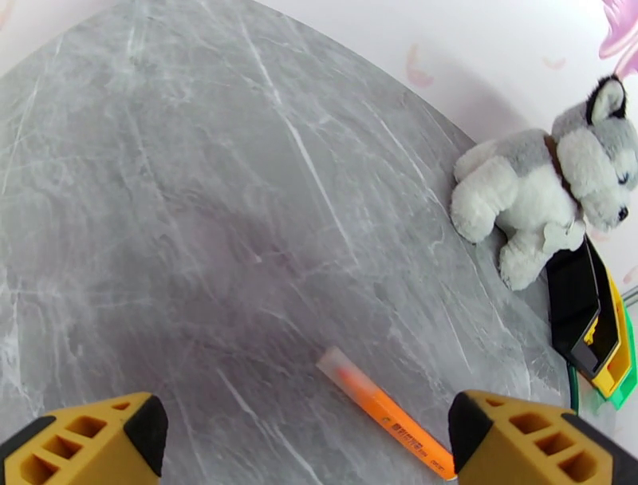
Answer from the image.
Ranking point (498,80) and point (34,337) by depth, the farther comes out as point (498,80).
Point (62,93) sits 17 cm from the camera.
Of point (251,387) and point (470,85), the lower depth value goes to point (251,387).
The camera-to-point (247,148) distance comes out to 22 cm.
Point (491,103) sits 38 cm from the camera.
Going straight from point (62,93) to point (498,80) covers 48 cm.
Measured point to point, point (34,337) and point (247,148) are 18 cm apart.
